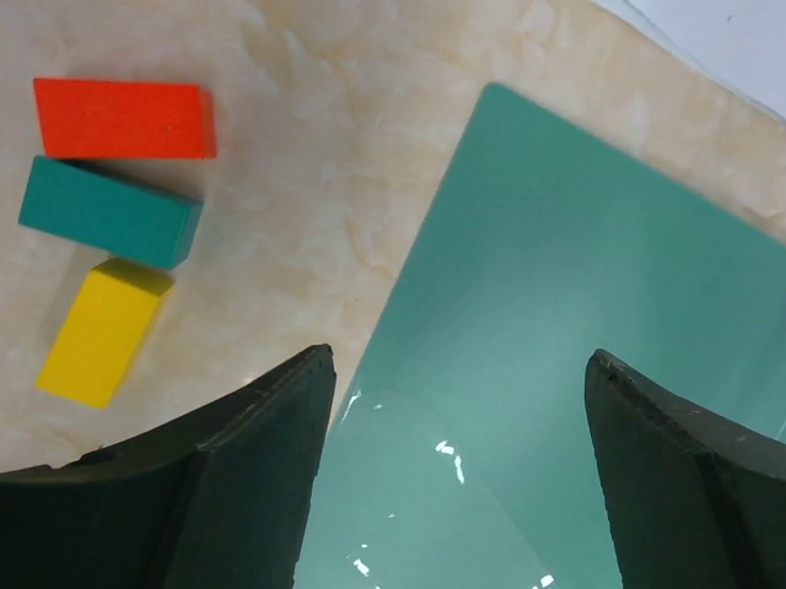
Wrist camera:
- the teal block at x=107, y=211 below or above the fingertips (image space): above
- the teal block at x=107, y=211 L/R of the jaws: left
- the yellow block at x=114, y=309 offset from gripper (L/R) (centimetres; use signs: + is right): -12.4
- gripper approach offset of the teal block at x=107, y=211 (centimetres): 5.9
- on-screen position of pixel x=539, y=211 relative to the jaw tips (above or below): above
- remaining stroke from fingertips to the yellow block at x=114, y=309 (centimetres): 3.8
